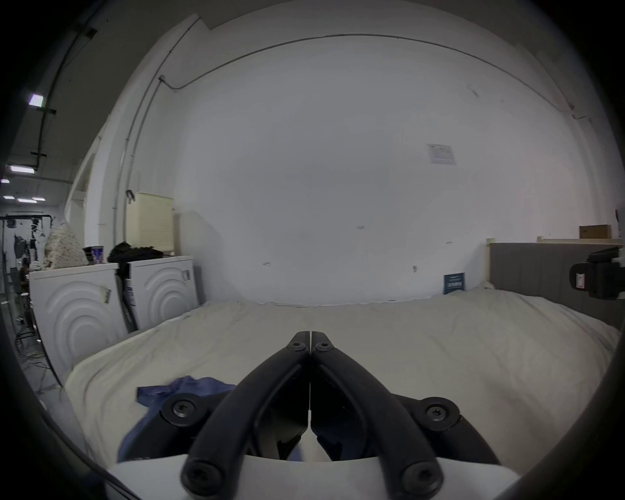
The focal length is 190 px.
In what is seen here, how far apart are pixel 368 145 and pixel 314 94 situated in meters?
0.652

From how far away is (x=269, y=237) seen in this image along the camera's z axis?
1234 mm

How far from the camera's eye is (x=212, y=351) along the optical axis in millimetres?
533

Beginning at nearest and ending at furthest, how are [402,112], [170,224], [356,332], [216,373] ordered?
[216,373] < [356,332] < [402,112] < [170,224]

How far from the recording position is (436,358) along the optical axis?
1.338 feet

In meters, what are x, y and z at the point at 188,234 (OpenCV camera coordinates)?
(-1.073, -0.146, 1.373)

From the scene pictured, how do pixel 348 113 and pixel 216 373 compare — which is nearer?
pixel 216 373

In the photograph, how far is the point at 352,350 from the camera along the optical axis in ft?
1.788

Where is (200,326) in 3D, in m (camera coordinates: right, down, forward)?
(-0.537, 0.360, 0.730)

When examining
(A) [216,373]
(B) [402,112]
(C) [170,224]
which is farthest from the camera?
(C) [170,224]

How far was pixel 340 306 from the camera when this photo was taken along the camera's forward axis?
1019mm

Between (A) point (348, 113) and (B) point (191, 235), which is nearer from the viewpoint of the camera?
(A) point (348, 113)

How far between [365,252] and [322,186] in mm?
508

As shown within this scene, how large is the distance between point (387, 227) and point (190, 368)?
120.5 cm

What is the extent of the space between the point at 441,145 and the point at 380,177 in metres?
0.595

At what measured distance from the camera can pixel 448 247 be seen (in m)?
1.030

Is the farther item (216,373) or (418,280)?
(418,280)

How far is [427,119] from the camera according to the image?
1.005m

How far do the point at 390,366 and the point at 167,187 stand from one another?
2.154 metres

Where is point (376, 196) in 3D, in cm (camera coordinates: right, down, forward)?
(40.5, -34.8, 110.6)

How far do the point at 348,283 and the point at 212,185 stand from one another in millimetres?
1297

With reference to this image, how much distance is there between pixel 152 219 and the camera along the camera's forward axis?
1055 millimetres

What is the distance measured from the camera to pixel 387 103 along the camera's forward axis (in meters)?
1.049
